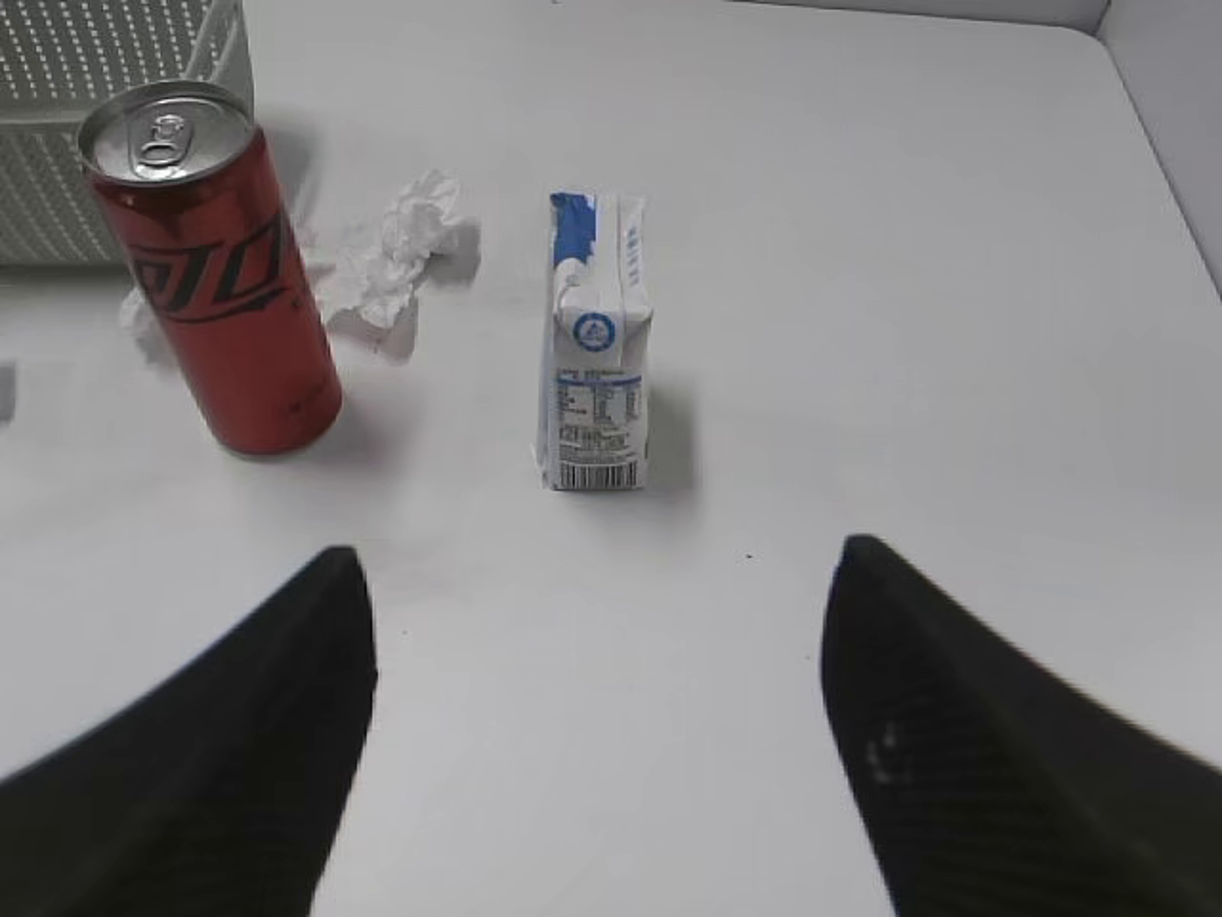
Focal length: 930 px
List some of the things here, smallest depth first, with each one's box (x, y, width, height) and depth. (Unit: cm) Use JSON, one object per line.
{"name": "red soda can", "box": [78, 80, 264, 375], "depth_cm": 28.6}
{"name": "white blue carton", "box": [537, 193, 116, 298], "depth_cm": 34.7}
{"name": "crumpled white tissue", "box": [118, 170, 342, 195], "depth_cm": 42.4}
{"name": "gray mesh basket", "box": [0, 0, 252, 267], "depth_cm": 52.3}

